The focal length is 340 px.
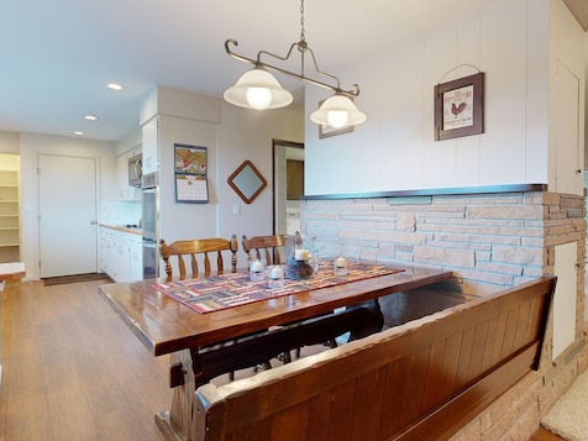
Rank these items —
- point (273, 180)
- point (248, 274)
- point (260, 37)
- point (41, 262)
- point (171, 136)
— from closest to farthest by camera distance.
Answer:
point (248, 274) → point (260, 37) → point (171, 136) → point (273, 180) → point (41, 262)

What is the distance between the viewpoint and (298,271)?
1.85 meters

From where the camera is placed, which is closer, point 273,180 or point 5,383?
point 5,383

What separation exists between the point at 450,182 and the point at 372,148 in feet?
2.26

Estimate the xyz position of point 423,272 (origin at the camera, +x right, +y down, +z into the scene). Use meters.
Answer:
(0.80, 0.32, 2.14)

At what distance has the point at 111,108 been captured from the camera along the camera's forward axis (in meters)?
4.10

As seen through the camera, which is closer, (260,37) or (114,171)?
(260,37)

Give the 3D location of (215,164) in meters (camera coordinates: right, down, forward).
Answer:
(-0.88, -0.62, 3.76)

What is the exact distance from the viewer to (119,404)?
198 cm

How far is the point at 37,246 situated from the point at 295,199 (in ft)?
13.9

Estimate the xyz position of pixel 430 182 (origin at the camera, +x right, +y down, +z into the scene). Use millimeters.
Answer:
(944, -268, 2386)

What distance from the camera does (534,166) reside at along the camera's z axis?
1.94 metres

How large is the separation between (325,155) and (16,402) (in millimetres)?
2789

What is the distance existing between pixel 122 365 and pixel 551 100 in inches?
127

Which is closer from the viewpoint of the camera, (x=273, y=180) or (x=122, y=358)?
(x=122, y=358)

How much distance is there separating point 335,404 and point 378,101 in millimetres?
2385

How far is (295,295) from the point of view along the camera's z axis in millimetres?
1552

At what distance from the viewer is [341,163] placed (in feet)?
9.82

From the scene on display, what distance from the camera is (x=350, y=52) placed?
2.69 m

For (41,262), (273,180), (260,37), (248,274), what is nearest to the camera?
(248,274)

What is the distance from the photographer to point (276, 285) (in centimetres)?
171

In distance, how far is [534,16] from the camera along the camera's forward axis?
192 centimetres

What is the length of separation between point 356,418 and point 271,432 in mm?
291
